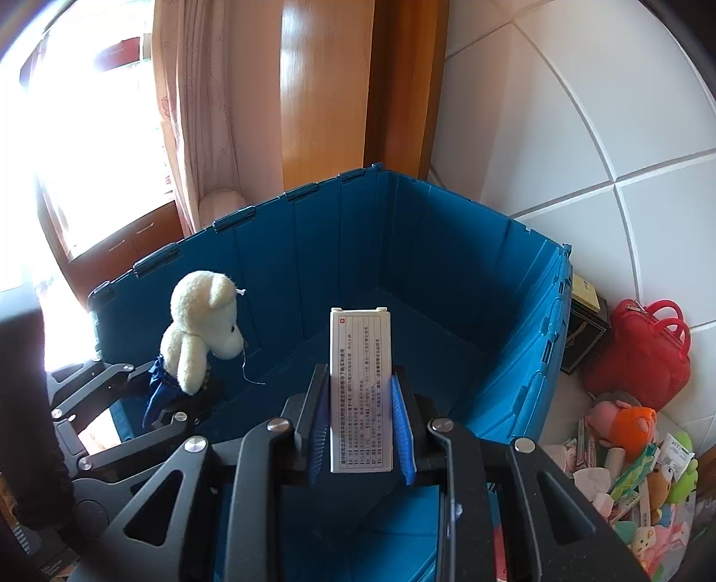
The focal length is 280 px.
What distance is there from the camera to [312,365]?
1.689ft

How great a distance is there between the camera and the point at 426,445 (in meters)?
0.073

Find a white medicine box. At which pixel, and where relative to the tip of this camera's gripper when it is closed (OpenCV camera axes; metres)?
(361, 385), offset (0.001, -0.001, -0.015)

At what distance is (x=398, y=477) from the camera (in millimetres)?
373

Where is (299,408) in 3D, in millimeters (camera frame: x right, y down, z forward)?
(-20, 37, 90)

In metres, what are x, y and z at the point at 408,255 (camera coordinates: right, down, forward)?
(0.109, -0.102, 0.579)

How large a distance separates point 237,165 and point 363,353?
1.386 meters

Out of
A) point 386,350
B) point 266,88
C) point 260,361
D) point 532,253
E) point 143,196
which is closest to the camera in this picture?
point 386,350

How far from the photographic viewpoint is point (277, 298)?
0.440 m

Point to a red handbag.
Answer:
[645,354]

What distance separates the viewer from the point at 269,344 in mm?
472

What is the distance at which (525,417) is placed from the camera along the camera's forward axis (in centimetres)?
15.1

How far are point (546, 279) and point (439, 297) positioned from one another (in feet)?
0.832

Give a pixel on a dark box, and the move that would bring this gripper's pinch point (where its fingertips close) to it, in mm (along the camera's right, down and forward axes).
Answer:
(582,336), offset (488, 36, 317)

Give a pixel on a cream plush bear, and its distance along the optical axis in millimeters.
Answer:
(202, 327), 127 millimeters

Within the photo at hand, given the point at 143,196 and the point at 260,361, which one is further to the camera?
the point at 143,196

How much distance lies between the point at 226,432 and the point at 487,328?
0.546 metres

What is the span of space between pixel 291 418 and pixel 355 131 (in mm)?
613

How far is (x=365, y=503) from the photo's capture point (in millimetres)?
340

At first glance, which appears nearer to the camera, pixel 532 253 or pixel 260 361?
pixel 532 253

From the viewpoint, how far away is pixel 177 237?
44.36 inches

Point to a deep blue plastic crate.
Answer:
(515, 323)
